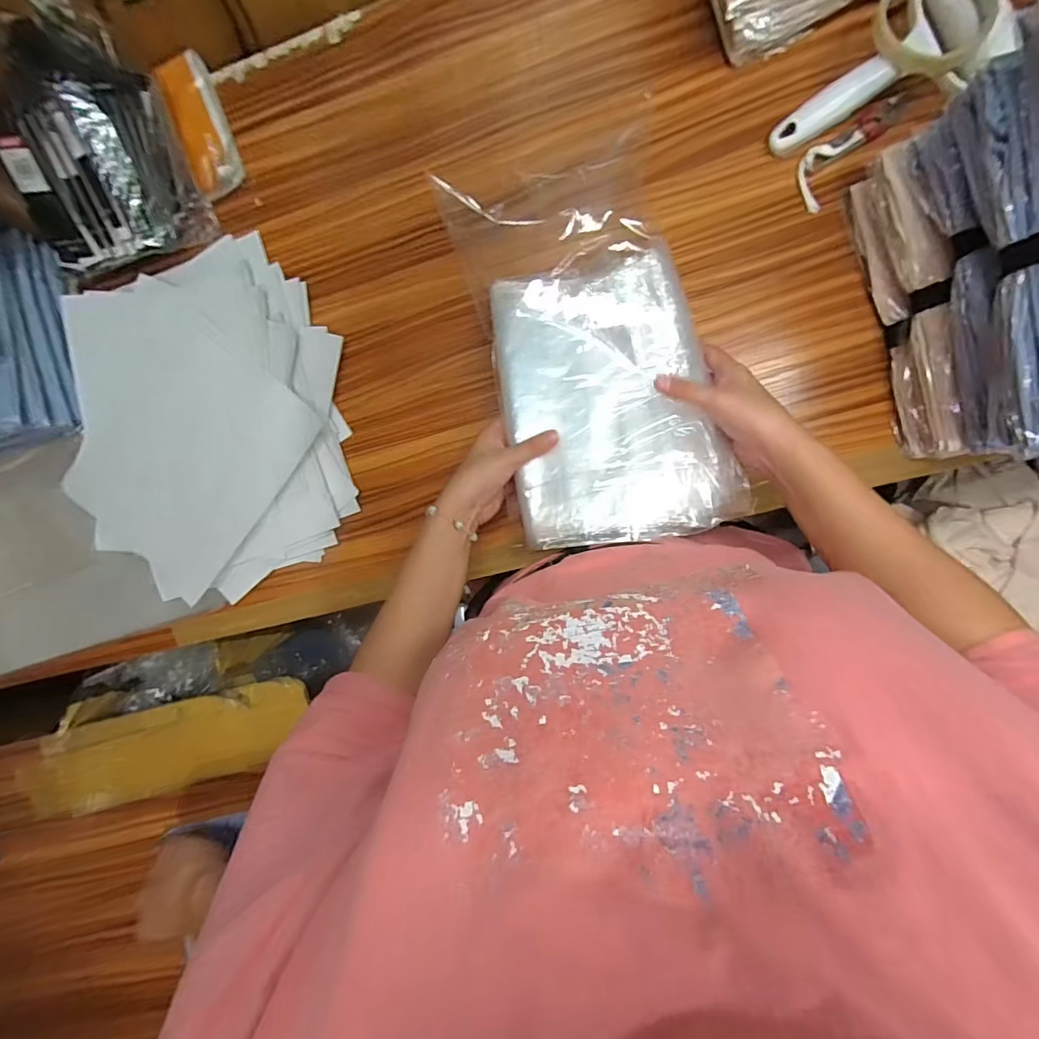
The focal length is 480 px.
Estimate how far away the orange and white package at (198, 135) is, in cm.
51.9
